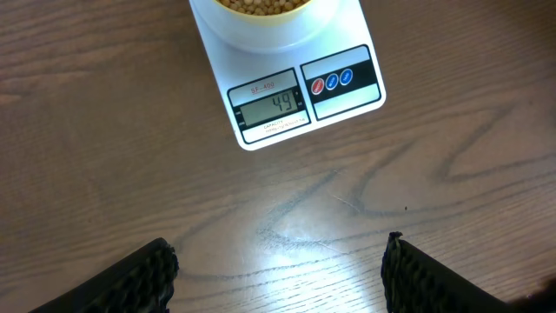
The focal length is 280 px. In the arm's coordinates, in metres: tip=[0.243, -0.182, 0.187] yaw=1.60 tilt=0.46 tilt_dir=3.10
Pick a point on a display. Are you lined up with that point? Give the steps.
Display: pixel (276, 105)
Going straight down, the gripper lands at: (272, 189)
Error right in the image ≈ 0.003 m
Error up in the image ≈ 0.083 m
Image right, in the arm's axes = (cos(yaw), sin(yaw)) = (cos(1.60), sin(1.60)) = (-0.029, 1.000)
Image up, in the arm's axes = (-sin(yaw), cos(yaw)) = (-1.000, -0.029)
Move = error right × image right + error up × image up = 0.003 × (-0.029, 1.000) + 0.083 × (-1.000, -0.029) = (-0.083, 0.001) m
Goal = tip + move = (0.243, -0.182) + (-0.083, 0.001) = (0.160, -0.181) m
Length of the move = √((-0.083)² + 0.001²) = 0.083 m
Lined up (within 0.02 m)? 0.083 ≥ 0.02, so no
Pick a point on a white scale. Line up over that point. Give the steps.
White scale: pixel (298, 76)
Going straight down, the gripper lands at: (272, 189)
Error right in the image ≈ 0.023 m
Error up in the image ≈ 0.109 m
Image right, in the arm's axes = (cos(yaw), sin(yaw)) = (cos(1.60), sin(1.60)) = (-0.029, 1.000)
Image up, in the arm's axes = (-sin(yaw), cos(yaw)) = (-1.000, -0.029)
Move = error right × image right + error up × image up = 0.023 × (-0.029, 1.000) + 0.109 × (-1.000, -0.029) = (-0.110, 0.020) m
Goal = tip + move = (0.243, -0.182) + (-0.110, 0.020) = (0.133, -0.162) m
Length of the move = √((-0.110)² + 0.020²) = 0.112 m
Lined up to begin with (within 0.02 m)? 0.112 ≥ 0.02, so no
